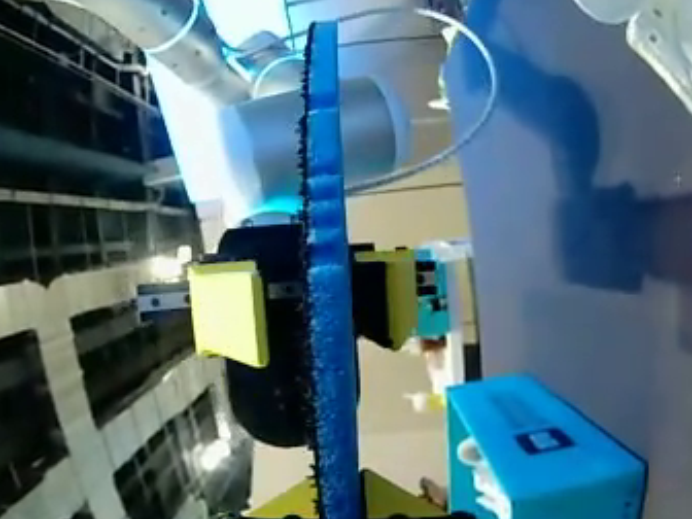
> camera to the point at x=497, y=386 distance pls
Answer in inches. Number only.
24.1
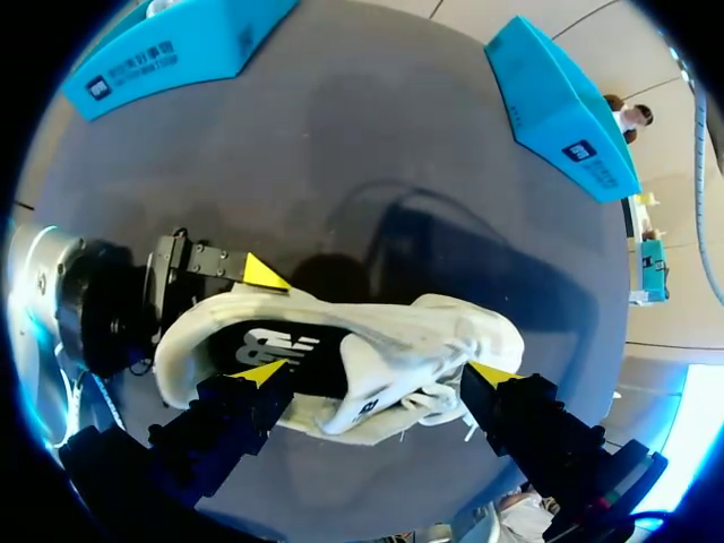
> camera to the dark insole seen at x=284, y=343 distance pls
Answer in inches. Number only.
6.1
